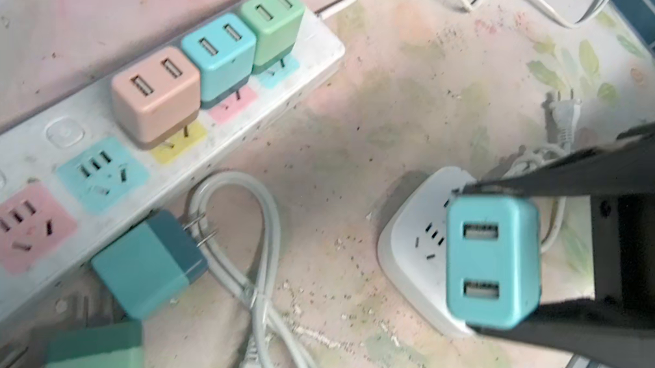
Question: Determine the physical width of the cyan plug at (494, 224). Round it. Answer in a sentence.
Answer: For the cyan plug at (494, 224), the width is 3 cm.

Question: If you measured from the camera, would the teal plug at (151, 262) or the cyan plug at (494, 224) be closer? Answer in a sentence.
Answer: Comparing the teal plug at (151, 262) with the cyan plug at (494, 224), the nearer to the camera is the cyan plug.

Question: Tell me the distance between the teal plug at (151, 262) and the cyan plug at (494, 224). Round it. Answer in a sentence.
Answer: The estimated distance from the cyan plug at (494, 224) to the teal plug at (151, 262) is 20 cm.

